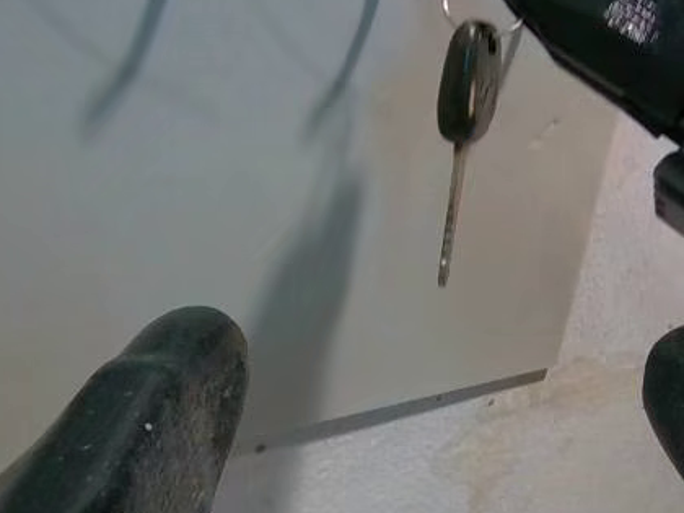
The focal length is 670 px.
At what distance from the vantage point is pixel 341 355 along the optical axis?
9.60 inches

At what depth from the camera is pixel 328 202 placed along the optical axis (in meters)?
0.217

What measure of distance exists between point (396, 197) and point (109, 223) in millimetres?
93

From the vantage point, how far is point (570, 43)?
0.522ft

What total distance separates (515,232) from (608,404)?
0.153 m

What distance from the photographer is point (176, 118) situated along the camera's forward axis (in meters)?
0.184

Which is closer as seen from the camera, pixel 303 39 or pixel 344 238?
pixel 303 39

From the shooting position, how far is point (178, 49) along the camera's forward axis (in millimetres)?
178

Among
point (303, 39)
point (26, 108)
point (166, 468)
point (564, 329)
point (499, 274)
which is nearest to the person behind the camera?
point (166, 468)

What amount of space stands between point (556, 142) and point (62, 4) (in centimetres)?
17.6

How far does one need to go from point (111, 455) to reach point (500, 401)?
0.265m

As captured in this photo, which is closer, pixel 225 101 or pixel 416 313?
pixel 225 101

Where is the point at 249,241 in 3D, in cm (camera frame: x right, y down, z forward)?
(-2.8, -0.4, 20.9)

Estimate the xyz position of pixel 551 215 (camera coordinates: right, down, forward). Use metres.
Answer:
(0.088, -0.017, 0.270)

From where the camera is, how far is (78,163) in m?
0.177

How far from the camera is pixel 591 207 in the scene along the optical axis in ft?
0.925

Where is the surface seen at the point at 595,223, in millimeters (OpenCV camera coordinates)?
(114, -15, 288)

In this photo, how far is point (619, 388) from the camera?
13.96 inches

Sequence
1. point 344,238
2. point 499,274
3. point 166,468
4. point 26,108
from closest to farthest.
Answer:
point 166,468 < point 26,108 < point 344,238 < point 499,274

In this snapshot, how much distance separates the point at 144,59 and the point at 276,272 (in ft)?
0.248

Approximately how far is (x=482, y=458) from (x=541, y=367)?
54 mm

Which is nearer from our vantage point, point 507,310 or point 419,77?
point 419,77

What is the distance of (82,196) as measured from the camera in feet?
0.591
